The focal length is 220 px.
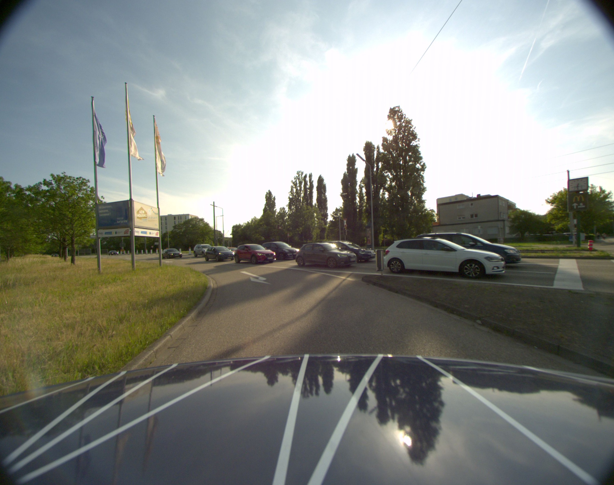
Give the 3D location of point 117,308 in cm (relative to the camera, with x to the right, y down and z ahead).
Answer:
(-475, 165, 548)

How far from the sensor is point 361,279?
8.89 metres

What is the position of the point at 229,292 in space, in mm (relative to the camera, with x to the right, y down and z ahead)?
(-2769, 1795, 7828)

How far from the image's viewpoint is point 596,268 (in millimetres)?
8909

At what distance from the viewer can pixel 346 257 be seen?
11615mm

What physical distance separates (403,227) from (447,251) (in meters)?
40.8

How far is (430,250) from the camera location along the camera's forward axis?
9.18 m

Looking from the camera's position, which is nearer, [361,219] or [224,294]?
[224,294]

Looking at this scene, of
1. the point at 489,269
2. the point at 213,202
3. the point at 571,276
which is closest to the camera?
the point at 489,269

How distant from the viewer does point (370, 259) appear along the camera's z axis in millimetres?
14253

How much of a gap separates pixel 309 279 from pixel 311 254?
11.1 feet

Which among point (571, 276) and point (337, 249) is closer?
point (571, 276)

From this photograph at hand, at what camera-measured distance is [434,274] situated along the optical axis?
8.05 m

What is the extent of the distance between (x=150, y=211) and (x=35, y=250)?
229ft

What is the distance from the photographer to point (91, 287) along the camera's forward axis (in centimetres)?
841

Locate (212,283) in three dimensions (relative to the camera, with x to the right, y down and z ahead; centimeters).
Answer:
(-431, 188, 995)

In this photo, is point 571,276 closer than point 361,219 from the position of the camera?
Yes

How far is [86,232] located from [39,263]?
8795 mm

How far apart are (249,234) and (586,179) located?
74306mm

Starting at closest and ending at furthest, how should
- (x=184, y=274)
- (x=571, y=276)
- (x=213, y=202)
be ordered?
(x=571, y=276) < (x=184, y=274) < (x=213, y=202)

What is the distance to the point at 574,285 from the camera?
649 cm

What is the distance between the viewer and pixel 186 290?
24.1 feet

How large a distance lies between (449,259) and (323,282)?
4.58 m
